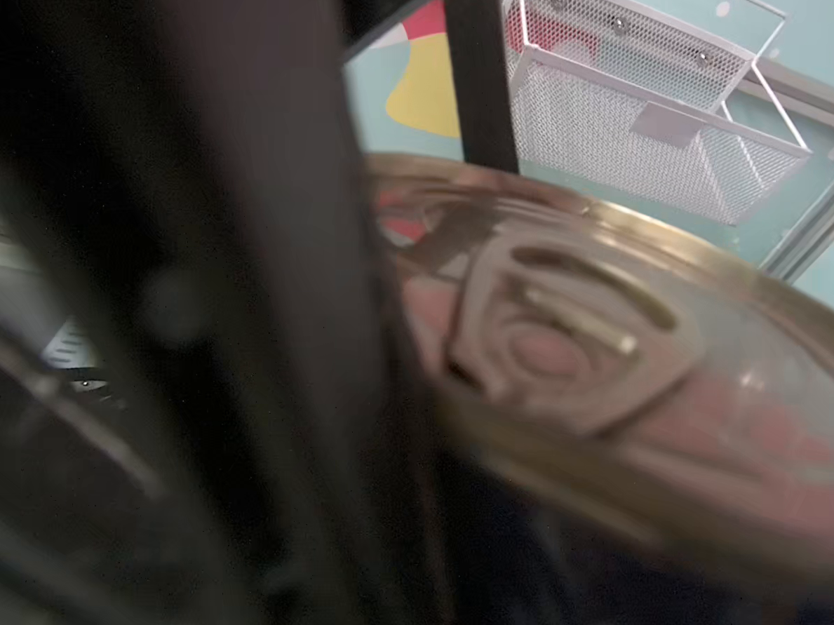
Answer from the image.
The separation between the fingertips and the basket at x=626, y=90 measures 33 centimetres.
